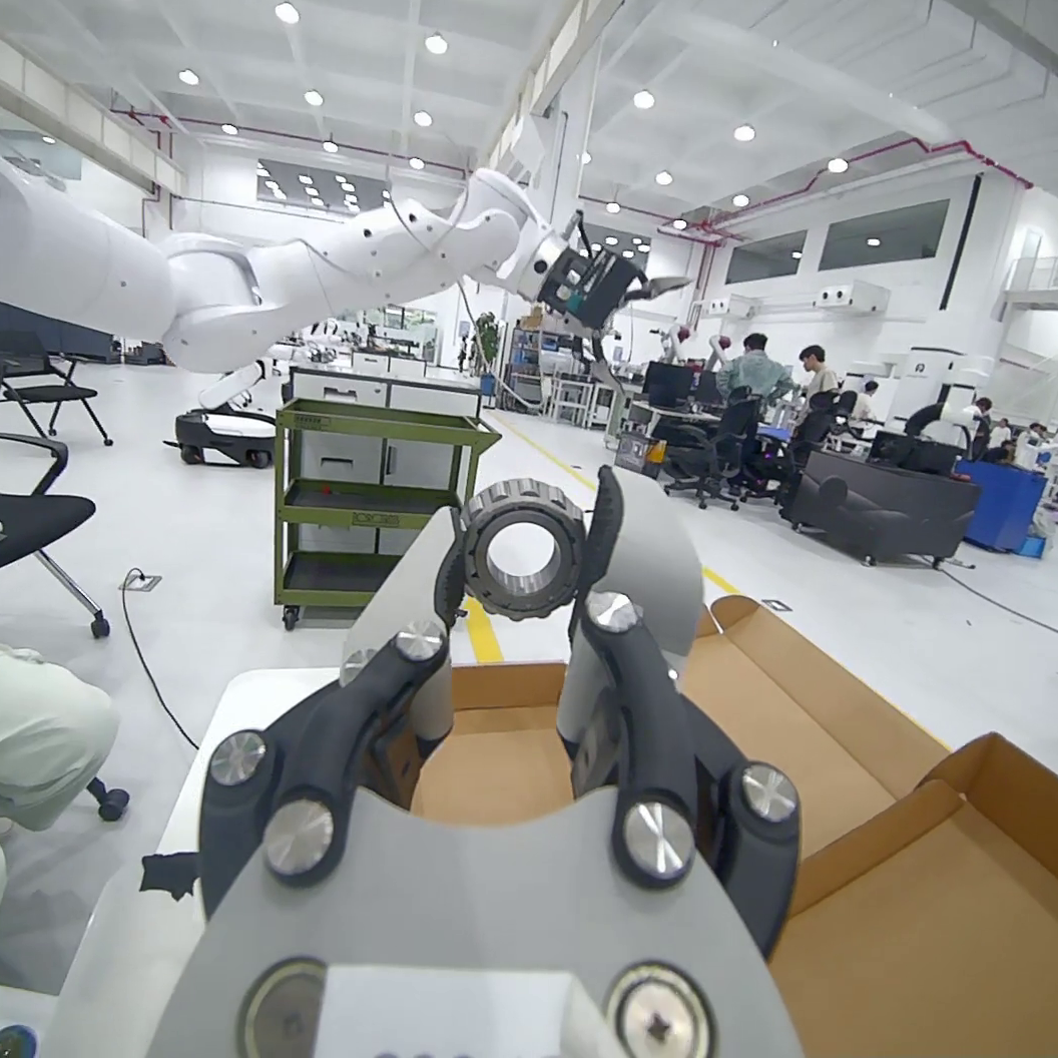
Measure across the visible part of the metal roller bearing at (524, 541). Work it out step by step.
Actual size ≈ 3.9 cm
Edge pixels: (522, 478), (527, 617)
Apparent size = √((527 − 522)² + (617 − 478)²) = 139 px
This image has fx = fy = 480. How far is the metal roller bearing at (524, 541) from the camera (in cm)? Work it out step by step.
Depth = focal length × actual size ÷ apparent size = 480 × 3.9 ÷ 139 = 13.5 cm
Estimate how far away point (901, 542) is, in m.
2.842
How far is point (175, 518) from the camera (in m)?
2.288
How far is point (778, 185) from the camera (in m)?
5.700
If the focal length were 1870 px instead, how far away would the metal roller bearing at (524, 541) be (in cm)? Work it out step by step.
Depth = focal length × actual size ÷ apparent size = 1870 × 3.9 ÷ 139 = 52.5 cm
